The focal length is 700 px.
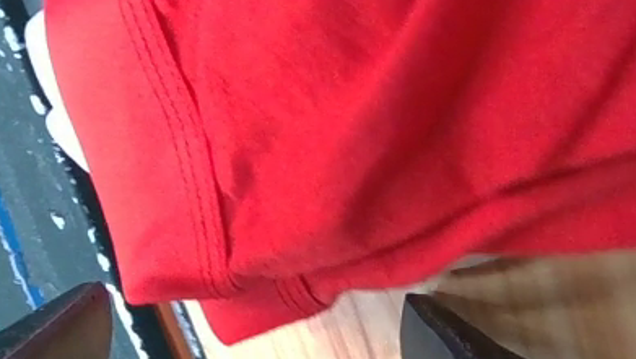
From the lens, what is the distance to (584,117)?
88 millimetres

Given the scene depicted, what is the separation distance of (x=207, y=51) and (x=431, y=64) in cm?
4.2

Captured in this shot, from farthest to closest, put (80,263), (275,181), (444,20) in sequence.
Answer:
(80,263) > (275,181) > (444,20)

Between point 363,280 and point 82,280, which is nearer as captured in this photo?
point 363,280

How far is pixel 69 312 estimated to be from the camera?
119 mm

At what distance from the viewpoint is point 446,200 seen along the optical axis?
0.344 ft

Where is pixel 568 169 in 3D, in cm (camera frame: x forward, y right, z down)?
(9.5, 3.3, -0.1)

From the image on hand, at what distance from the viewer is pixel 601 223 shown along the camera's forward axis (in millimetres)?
97

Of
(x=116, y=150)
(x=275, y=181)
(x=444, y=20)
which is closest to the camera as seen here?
(x=444, y=20)

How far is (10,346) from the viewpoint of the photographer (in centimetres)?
10.1

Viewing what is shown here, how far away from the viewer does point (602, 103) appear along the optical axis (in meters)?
0.09

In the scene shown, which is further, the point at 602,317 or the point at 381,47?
the point at 602,317

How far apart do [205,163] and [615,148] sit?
72mm

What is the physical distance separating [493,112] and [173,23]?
0.06 m

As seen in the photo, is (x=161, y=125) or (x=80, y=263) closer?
(x=161, y=125)

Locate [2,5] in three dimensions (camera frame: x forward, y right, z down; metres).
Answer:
(0.235, -0.108, -0.059)

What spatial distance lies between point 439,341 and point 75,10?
0.09 meters

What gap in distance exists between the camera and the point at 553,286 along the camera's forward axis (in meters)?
0.13

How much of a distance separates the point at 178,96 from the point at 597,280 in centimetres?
8.2

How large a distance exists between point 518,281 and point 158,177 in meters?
0.07

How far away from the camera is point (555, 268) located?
0.13 m

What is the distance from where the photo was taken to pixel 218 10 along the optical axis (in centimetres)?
11.5

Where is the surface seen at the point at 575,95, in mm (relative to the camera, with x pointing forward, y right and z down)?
(88, 31, -10)
